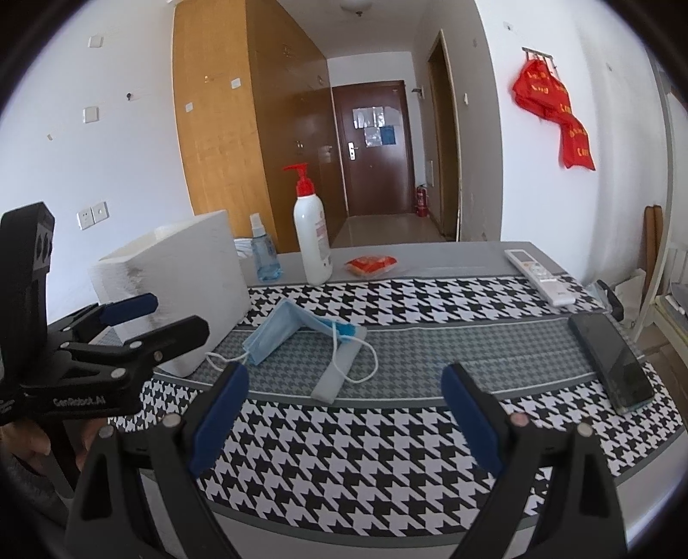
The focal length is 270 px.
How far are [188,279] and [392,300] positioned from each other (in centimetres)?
27.2

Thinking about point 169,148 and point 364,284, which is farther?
point 169,148

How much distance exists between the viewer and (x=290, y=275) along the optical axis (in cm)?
49.2

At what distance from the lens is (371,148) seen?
3.338 m

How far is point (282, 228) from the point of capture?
62.81 inches

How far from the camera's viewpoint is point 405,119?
3.043 m

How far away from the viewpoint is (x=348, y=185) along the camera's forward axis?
3.661 m

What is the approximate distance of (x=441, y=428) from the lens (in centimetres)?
18.8

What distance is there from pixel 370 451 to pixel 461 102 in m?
2.044

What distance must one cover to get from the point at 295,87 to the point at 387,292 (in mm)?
2195

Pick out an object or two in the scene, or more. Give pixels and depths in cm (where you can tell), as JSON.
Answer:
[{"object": "dark phone", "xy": [619, 366]}, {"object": "blue face mask", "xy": [274, 331], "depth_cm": 29.9}, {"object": "small spray bottle", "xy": [262, 254], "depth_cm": 46.0}, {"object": "white remote", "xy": [540, 275], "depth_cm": 33.4}, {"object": "white foam box", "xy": [172, 280], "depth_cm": 24.9}]

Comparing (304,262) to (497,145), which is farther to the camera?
(497,145)

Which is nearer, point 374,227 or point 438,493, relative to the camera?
point 438,493

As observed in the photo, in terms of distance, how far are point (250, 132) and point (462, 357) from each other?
1.505 metres

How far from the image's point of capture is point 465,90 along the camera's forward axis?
1.208 m

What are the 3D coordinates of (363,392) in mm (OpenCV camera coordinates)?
(18, 94, 237)

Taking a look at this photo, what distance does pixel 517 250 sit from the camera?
0.431 meters

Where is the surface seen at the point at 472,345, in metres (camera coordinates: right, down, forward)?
(0.144, 0.059, 0.268)
